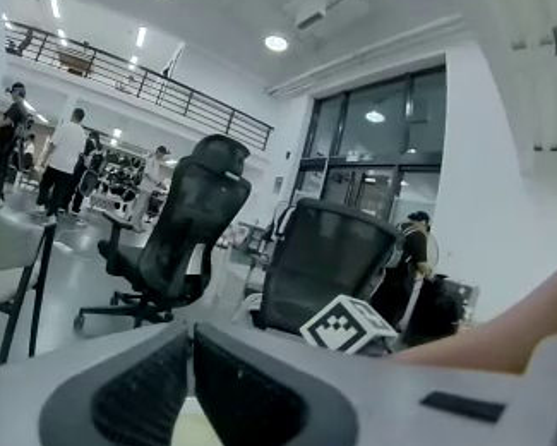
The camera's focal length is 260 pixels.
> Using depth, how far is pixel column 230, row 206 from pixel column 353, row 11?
5.32 m
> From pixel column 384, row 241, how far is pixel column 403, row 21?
5.24 m
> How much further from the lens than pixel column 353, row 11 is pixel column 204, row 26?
0.84 m
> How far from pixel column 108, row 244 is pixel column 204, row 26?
6.45 m
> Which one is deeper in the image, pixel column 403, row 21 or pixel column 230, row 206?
Pixel column 403, row 21
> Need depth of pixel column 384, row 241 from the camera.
1.19 m
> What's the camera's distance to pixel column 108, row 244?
1.06 m
